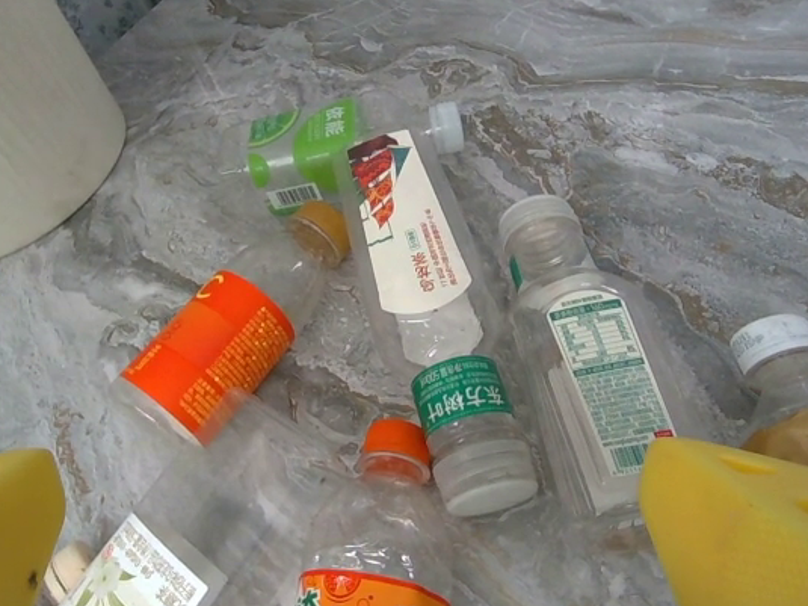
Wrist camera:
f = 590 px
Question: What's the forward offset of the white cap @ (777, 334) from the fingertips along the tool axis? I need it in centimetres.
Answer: 12.3

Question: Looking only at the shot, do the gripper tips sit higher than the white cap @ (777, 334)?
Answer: no

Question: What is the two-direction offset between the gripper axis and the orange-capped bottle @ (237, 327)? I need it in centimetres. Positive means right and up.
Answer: [-5.5, -9.2]

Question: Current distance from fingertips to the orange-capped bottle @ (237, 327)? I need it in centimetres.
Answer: 21.3

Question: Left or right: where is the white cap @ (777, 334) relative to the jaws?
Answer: right

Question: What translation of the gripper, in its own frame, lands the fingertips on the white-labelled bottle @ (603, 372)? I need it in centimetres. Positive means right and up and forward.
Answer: [+9.9, -6.8, +11.5]

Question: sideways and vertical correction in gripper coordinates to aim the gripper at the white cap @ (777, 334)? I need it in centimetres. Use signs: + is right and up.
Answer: [+16.9, -5.6]

